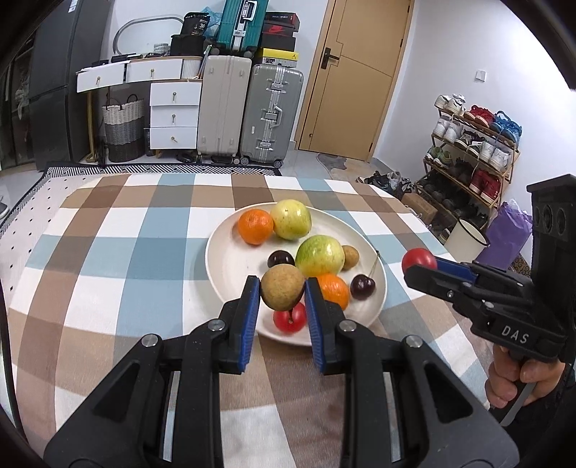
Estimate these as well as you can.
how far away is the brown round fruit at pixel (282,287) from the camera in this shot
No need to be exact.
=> Around 11cm.
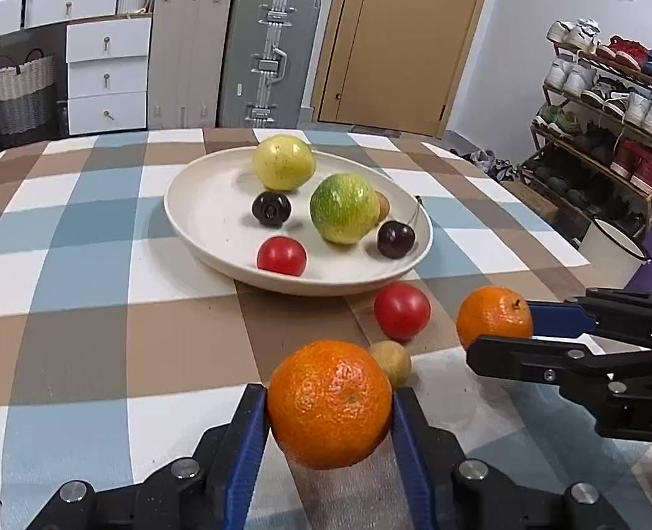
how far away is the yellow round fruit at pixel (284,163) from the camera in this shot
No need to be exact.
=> Around 30cm.
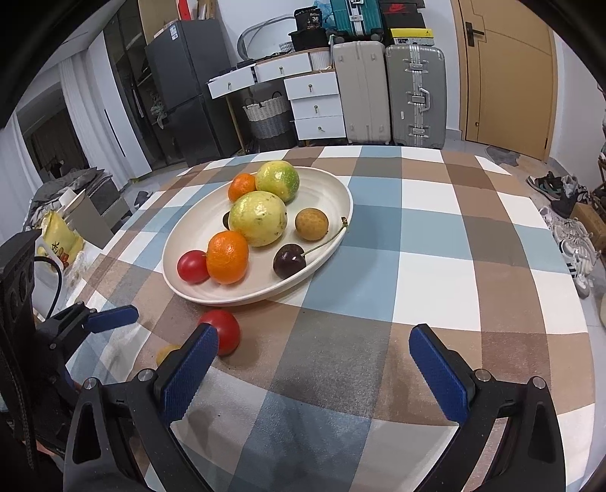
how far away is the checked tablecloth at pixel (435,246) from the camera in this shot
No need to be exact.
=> Around 18cm.
